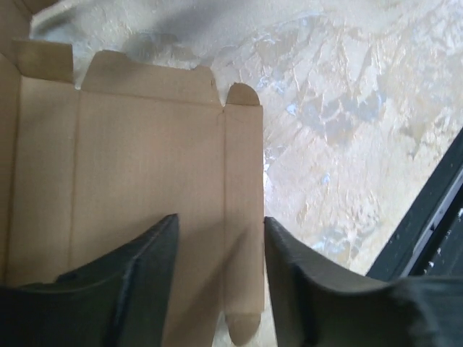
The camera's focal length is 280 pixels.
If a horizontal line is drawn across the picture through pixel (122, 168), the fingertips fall below it.
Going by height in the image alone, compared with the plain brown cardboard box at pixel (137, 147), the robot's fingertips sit lower.
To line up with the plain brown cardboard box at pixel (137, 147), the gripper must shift left.
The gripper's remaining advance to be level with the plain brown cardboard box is 35 millimeters.
